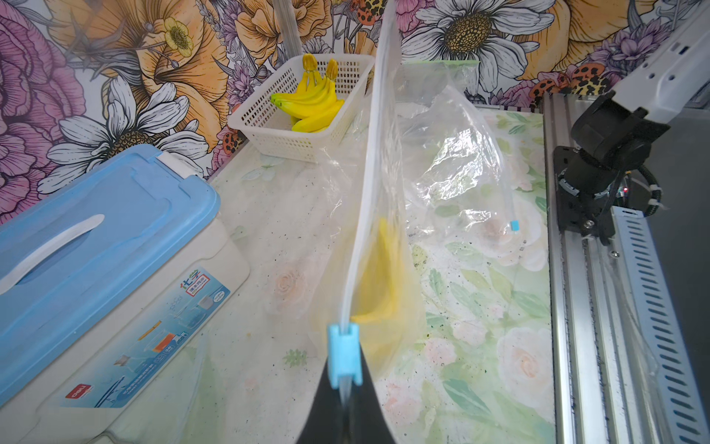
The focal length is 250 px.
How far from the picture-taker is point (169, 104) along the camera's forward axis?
53.4 cm

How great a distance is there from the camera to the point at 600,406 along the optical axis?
0.278 metres

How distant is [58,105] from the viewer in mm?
391

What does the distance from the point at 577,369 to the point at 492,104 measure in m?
0.629

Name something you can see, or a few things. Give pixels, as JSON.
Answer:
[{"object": "zip-top bag", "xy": [388, 245]}]

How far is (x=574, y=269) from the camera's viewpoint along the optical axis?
370mm

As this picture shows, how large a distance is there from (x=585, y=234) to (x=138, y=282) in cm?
61.7

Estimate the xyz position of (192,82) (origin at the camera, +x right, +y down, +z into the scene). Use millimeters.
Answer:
(-354, -283, 570)

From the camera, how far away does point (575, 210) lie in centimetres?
41.5

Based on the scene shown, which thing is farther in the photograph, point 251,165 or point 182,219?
point 251,165

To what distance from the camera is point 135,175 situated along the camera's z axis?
1.181 feet

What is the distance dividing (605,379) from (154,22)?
2.888ft

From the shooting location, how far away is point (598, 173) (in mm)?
391

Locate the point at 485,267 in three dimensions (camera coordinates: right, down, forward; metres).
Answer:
(0.216, 0.077, 0.389)

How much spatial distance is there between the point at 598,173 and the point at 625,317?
201 millimetres

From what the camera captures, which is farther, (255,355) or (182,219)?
(255,355)

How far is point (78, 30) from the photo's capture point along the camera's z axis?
393 mm
